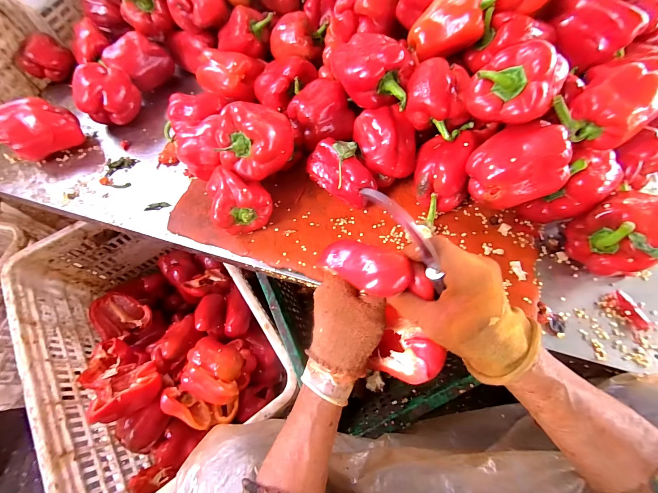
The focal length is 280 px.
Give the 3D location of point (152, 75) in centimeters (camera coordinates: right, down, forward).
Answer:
(-33.5, -32.5, 53.7)

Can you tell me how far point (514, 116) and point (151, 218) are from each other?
1.687 feet

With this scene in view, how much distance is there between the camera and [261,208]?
398 millimetres

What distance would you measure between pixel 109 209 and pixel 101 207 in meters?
0.01

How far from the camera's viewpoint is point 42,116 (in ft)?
1.49

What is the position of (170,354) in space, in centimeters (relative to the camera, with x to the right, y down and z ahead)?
(-28.3, 19.4, 50.6)

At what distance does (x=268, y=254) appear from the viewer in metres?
0.41

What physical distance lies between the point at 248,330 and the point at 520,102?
580mm

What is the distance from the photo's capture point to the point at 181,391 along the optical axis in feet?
1.60

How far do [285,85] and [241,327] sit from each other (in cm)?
46.1

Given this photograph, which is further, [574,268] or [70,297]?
[70,297]

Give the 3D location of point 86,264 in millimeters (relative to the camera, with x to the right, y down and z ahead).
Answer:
(-545, 39, 635)

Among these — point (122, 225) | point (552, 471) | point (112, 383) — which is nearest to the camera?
point (552, 471)

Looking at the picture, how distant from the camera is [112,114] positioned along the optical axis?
19.54 inches

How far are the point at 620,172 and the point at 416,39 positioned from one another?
0.31 meters

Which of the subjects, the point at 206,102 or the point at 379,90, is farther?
the point at 206,102

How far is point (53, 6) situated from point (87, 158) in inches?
14.16

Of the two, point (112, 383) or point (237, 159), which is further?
point (112, 383)

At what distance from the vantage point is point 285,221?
0.43 metres

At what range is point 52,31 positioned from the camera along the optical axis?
579 millimetres

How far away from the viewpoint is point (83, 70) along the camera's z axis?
18.71 inches

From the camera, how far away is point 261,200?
385 millimetres

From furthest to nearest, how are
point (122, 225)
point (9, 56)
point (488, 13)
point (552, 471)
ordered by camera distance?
point (9, 56) > point (122, 225) > point (488, 13) > point (552, 471)
